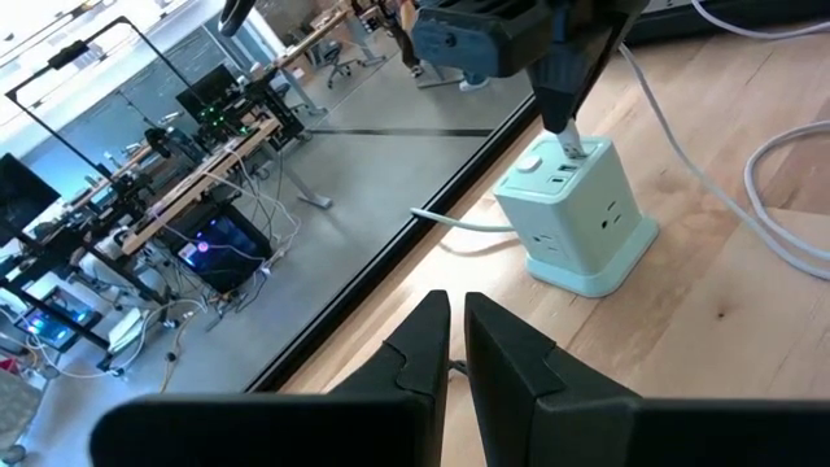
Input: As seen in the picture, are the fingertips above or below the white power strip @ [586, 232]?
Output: In the picture, the fingertips are below the white power strip @ [586, 232].
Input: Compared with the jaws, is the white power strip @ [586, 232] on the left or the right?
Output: That's right.
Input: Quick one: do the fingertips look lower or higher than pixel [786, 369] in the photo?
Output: The fingertips are higher in the photo.
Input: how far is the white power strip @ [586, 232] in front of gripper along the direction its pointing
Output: 16 centimetres or so.
